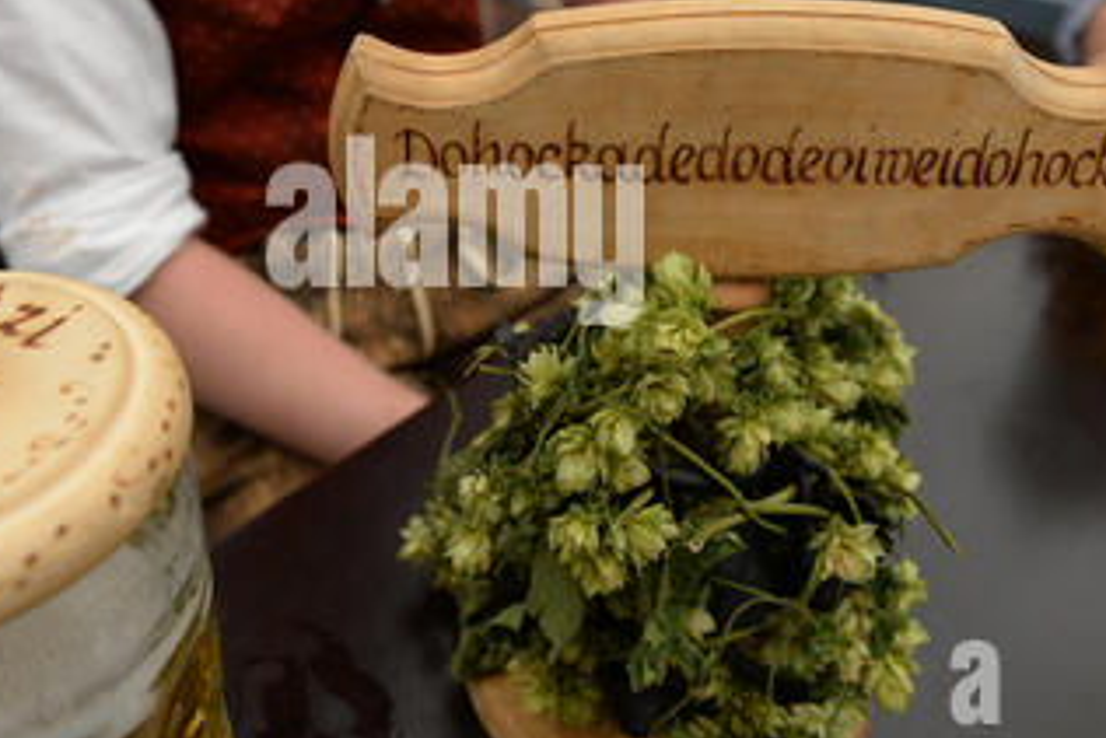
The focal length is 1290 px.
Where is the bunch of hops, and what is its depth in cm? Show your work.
Location: (691, 522)
Edges: (460, 613), (901, 431)
Size in the image = √((901 - 460)² + (613 - 431)²) = 477 px
True size ≈ 14.3 cm
Depth = focal length · true size / size in the image = 1290 · 14.3 / 477 = 38.7 cm
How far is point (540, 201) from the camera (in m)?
0.365
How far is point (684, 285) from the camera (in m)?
0.348
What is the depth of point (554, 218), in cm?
36.7
